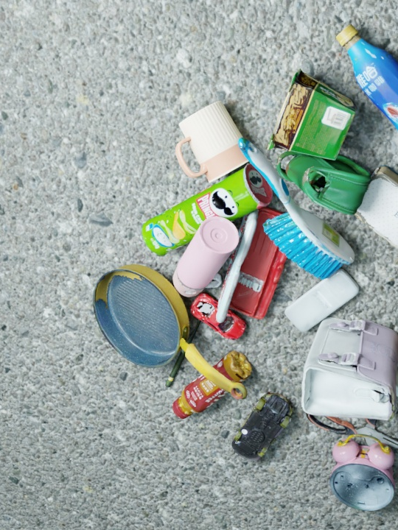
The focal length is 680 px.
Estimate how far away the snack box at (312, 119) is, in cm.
102.0
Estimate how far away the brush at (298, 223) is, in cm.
103.0
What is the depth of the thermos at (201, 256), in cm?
112.9
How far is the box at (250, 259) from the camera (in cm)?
113.8
